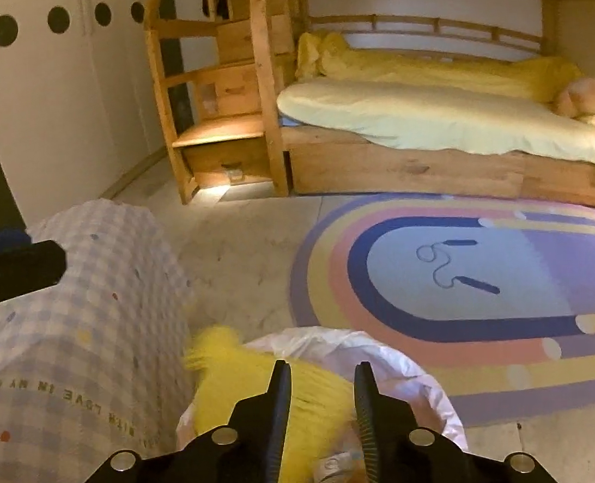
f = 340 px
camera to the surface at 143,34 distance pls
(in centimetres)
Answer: 180.1 cm
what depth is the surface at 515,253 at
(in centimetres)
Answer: 87.0 cm
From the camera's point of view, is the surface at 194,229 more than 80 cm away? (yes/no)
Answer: yes
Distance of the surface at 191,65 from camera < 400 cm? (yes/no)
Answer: yes
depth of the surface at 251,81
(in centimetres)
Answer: 144.2 cm
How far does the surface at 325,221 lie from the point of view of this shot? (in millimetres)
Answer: 1130 mm
